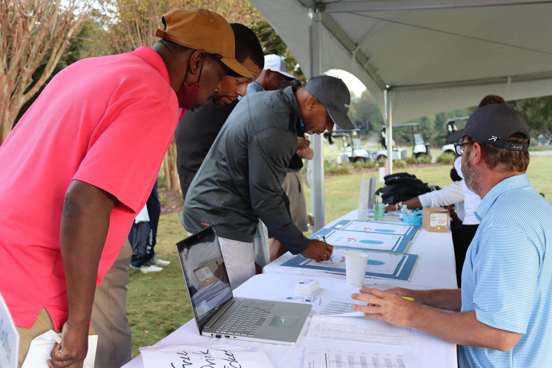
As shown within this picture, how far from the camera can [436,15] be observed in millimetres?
4371

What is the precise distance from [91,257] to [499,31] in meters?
5.18

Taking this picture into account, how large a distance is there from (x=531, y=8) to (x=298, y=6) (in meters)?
2.35

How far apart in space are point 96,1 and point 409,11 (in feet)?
14.7

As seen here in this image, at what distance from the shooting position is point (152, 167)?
3.02 ft

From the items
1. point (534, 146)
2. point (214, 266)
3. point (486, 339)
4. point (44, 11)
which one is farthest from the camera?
point (534, 146)

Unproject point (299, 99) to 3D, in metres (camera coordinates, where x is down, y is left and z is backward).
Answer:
(-0.39, -0.11, -2.03)

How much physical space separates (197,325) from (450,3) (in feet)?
10.7

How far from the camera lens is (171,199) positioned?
360 inches

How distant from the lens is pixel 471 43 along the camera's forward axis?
518 centimetres

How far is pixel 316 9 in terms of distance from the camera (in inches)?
143

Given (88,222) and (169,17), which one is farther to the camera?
(169,17)

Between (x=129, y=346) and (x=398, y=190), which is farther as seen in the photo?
(x=398, y=190)

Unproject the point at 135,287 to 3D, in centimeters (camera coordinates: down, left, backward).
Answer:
(100, 135, -427)

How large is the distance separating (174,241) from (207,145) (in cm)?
424

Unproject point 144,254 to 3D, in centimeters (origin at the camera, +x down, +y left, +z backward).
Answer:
(71, 133, -448)

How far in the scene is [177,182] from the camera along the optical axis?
9.34m

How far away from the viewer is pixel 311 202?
3.93m

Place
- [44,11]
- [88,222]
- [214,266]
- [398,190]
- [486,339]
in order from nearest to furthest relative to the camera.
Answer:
[88,222] < [486,339] < [214,266] < [398,190] < [44,11]

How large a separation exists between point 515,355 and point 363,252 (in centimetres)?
101

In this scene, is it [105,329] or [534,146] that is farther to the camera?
[534,146]

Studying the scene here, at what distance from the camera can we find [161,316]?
366cm

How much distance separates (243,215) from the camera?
200 centimetres
